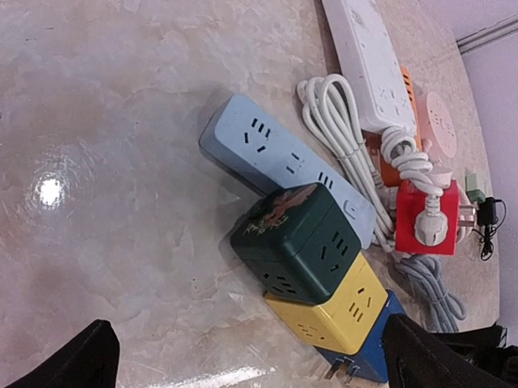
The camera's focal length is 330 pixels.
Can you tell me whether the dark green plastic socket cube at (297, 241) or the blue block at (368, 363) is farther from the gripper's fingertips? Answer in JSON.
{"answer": "blue block"}
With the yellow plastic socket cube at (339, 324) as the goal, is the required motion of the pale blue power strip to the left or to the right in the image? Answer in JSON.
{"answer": "right"}
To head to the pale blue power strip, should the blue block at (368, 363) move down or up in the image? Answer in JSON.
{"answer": "up"}
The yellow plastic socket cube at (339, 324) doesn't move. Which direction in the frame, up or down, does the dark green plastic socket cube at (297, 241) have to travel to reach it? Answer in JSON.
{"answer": "down"}
